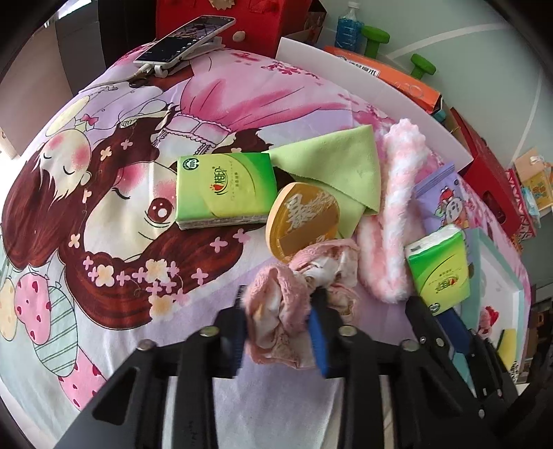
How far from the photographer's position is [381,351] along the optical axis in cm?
6.9

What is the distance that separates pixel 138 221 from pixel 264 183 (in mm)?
91

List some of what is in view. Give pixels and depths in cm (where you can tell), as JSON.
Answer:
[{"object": "round orange tin", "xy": [304, 221], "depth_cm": 11.9}, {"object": "crumpled pink cloth", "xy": [294, 304], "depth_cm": 9.5}, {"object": "phone", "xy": [187, 41]}, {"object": "green cloth", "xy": [342, 173], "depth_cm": 14.0}]

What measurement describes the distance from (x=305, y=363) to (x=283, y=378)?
2.2 centimetres

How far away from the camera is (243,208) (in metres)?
0.122

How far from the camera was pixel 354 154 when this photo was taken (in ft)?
0.424

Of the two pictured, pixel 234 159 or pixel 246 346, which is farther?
pixel 234 159

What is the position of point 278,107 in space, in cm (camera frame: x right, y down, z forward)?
(0.2, -13.7, 19.3)

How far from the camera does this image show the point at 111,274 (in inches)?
4.26

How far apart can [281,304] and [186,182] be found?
0.089 meters

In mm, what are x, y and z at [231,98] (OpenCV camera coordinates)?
(-46, -146, 185)

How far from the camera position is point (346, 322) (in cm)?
11.1

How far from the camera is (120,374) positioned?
4.9cm

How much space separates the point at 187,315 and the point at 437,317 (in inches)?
7.43

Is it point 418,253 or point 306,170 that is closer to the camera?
point 418,253

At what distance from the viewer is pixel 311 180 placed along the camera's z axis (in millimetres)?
151

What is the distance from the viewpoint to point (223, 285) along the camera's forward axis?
12.5 centimetres

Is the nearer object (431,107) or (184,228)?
(184,228)
